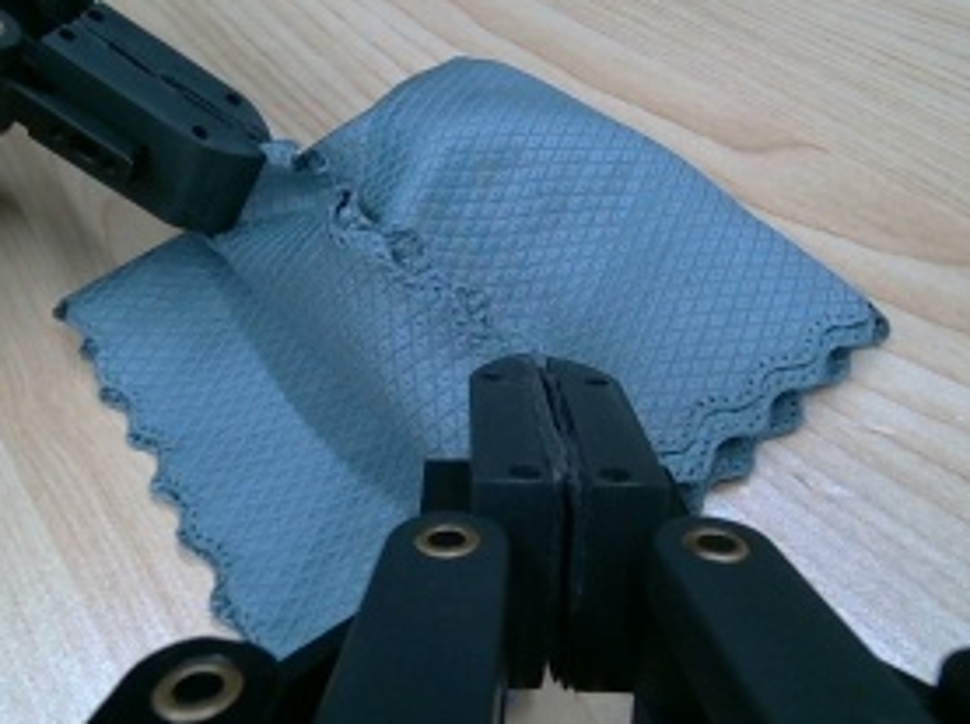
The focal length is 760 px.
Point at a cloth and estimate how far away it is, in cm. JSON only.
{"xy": [485, 232], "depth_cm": 13.0}
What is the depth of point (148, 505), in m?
0.14
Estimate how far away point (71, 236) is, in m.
0.18
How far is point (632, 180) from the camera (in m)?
0.14
